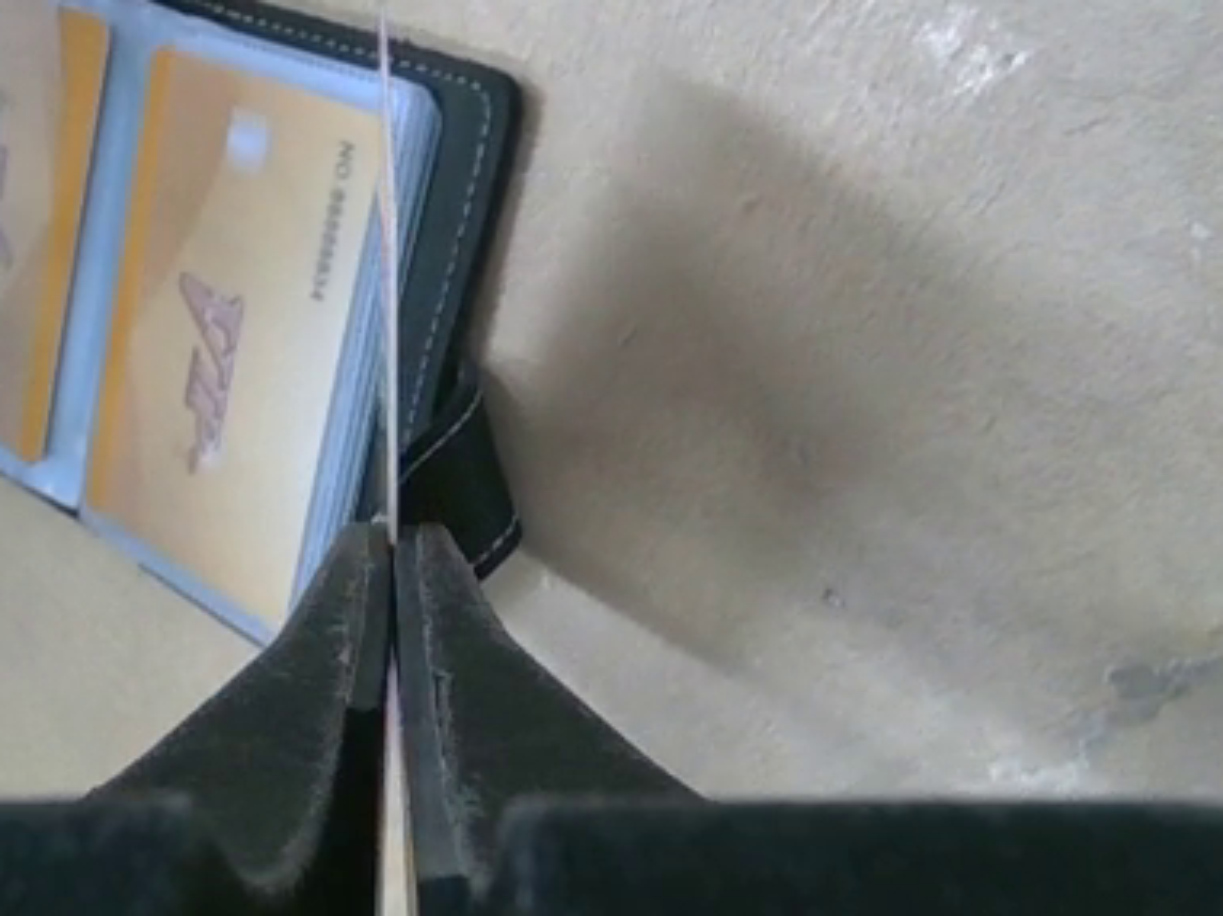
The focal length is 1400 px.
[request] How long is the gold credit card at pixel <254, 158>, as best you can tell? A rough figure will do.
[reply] approx. 9 cm
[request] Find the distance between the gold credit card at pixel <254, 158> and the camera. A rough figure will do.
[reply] approx. 22 cm
